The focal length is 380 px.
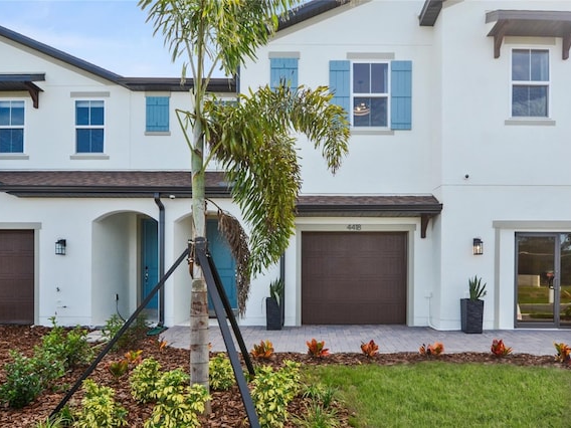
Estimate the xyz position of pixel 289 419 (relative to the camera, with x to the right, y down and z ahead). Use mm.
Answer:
(39, 2162, 4036)

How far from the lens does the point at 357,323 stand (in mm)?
9285

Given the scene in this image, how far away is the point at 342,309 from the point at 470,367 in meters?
3.79

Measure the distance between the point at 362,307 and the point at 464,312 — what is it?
7.51 feet

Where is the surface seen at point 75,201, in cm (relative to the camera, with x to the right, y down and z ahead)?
(-491, -30, 913)

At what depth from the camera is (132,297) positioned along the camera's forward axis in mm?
10624

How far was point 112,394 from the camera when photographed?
435 cm

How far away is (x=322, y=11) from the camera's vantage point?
9.27 meters

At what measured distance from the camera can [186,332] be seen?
8.37 meters

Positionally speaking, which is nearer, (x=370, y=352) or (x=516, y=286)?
(x=370, y=352)

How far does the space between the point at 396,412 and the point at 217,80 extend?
891 cm

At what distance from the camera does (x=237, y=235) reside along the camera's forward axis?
459 cm

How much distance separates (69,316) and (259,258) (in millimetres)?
6676

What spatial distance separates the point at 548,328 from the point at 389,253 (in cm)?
389

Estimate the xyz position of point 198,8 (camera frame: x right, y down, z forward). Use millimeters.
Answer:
(-882, -2090, 3925)

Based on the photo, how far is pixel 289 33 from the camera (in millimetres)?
9329

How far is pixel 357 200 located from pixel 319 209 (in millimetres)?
997

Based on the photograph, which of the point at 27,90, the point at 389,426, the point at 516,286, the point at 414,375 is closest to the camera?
the point at 389,426

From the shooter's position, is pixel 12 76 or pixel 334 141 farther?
pixel 12 76

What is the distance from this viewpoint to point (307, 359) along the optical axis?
6.22m

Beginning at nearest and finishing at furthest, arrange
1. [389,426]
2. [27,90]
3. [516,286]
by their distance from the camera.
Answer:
[389,426] < [516,286] < [27,90]

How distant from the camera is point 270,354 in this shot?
19.7 ft

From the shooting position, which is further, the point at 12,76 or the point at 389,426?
the point at 12,76
